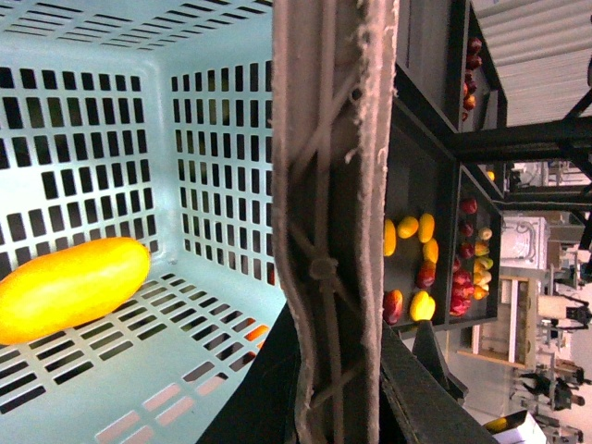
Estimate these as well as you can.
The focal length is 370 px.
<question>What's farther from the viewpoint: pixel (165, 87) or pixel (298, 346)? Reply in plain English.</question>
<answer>Of pixel (165, 87) and pixel (298, 346), the camera is farther from pixel (165, 87).</answer>
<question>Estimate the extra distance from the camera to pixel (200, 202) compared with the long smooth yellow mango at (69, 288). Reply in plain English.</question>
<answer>With the long smooth yellow mango at (69, 288) set to zero depth, pixel (200, 202) sits at 8.2 cm.</answer>
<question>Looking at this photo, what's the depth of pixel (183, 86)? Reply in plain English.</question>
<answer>The range from the camera to pixel (183, 86) is 31.6 cm.</answer>
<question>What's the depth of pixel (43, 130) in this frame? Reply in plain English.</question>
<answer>From where the picture was taken, pixel (43, 130) is about 26.8 cm away.</answer>
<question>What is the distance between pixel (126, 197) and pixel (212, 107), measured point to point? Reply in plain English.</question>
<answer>A straight line from pixel (126, 197) to pixel (212, 107) would be 11.2 cm long.</answer>
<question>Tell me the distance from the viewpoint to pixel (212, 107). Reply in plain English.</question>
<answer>The z-distance from the camera to pixel (212, 107) is 30.3 cm.</answer>
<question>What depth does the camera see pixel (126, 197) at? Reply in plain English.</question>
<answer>The estimated depth of pixel (126, 197) from the camera is 32.7 cm.</answer>
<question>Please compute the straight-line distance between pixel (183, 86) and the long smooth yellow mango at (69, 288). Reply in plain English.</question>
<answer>Pixel (183, 86) and the long smooth yellow mango at (69, 288) sit about 18.5 cm from each other.</answer>
